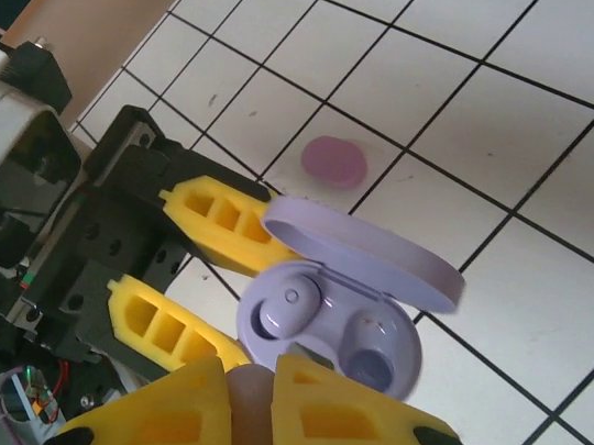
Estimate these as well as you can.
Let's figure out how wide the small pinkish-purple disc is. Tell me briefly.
About 4.2 cm across.
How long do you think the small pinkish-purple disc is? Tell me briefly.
Around 6.1 cm long.
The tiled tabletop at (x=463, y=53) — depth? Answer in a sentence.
It's 38.6 cm away.
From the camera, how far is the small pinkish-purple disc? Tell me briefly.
Approximately 38.3 cm.
